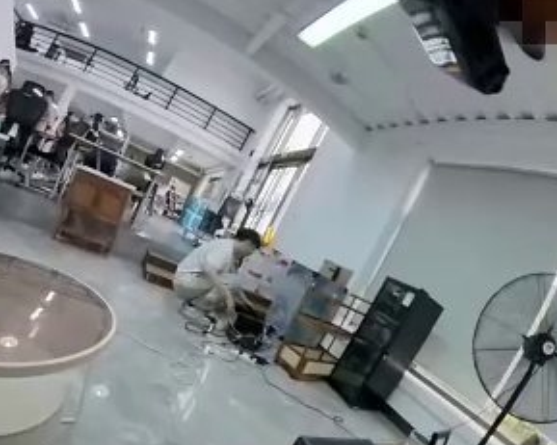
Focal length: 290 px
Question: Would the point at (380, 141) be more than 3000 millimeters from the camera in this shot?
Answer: yep

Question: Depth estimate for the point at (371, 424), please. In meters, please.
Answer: 1.734

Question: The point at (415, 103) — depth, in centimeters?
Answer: 313.8

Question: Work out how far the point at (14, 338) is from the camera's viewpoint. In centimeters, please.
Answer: 47.8

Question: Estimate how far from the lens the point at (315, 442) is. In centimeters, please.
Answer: 38.8

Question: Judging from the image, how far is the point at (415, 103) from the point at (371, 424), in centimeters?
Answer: 327.4

